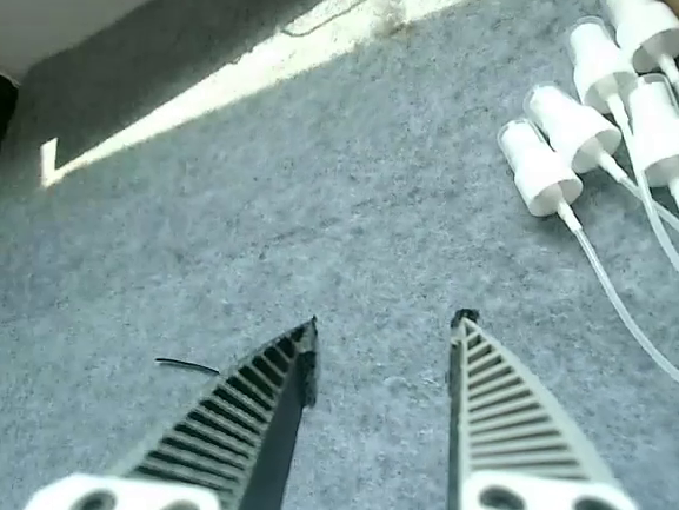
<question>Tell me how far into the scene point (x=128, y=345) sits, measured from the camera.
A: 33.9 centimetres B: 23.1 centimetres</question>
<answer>A</answer>
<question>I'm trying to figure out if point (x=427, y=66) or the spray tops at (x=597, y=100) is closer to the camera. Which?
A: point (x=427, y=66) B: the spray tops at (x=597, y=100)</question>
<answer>B</answer>
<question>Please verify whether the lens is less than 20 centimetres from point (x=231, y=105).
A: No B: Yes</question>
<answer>A</answer>
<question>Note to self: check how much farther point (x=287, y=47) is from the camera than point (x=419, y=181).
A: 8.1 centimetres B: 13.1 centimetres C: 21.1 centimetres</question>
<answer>A</answer>
